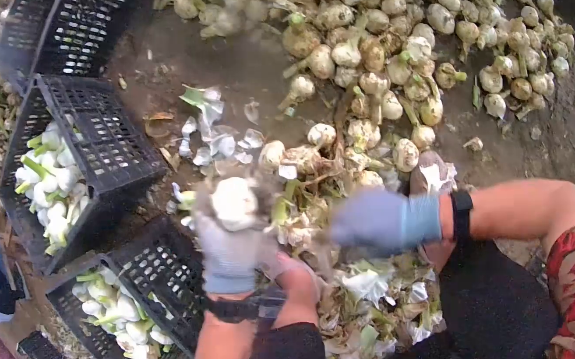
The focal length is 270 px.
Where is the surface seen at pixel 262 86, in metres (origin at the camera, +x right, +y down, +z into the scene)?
(-0.047, -0.183, 0.507)

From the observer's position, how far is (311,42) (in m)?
0.430

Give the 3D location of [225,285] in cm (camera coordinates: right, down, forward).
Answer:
(-7.8, 14.0, 32.8)

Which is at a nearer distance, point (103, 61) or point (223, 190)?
point (223, 190)

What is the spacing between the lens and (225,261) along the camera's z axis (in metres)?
0.325

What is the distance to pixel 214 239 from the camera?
31.9 centimetres

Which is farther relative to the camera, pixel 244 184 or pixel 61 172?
pixel 61 172

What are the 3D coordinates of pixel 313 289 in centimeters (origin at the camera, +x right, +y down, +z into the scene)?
(5.3, 21.4, 49.4)

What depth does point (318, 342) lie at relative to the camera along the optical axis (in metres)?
0.366

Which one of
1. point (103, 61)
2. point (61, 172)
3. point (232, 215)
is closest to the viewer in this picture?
point (232, 215)

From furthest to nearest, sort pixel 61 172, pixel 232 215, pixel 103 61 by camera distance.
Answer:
pixel 103 61 → pixel 61 172 → pixel 232 215

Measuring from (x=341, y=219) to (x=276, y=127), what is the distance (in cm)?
27.1

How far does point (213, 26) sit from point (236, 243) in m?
0.409

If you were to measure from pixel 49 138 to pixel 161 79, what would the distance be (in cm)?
29.5

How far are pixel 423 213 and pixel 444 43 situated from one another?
1.249 feet

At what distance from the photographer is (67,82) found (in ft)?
1.279

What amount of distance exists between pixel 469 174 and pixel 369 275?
306 millimetres

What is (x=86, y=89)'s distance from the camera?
447 millimetres

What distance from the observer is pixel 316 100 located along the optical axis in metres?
0.518

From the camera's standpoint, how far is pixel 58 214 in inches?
16.30

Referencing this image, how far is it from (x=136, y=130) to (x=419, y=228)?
0.597 metres

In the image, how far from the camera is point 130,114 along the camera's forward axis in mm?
554
